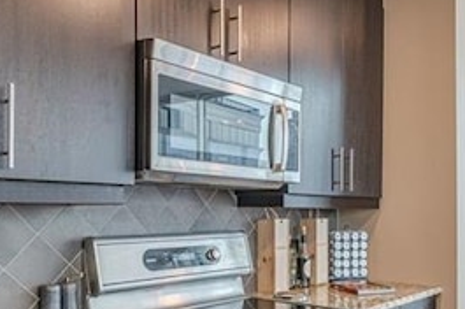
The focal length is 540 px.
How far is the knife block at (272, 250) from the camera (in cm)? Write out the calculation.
Endpoints: (272, 215), (272, 294)
True size ≈ 37.7 cm
Size in the image = 294 - 215 = 79 px
Depth = focal length × true size / size in the image = 540 × 37.7 / 79 = 257.7 cm
